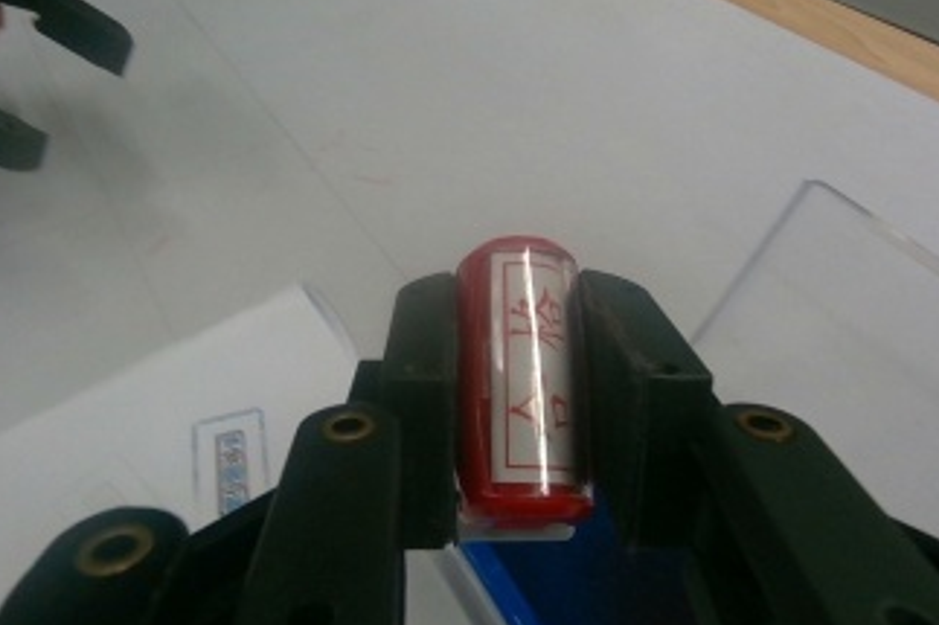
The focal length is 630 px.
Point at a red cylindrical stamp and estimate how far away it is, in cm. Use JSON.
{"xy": [524, 481], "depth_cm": 8.6}
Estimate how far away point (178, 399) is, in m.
0.226
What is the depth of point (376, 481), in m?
0.062
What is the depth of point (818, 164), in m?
0.308
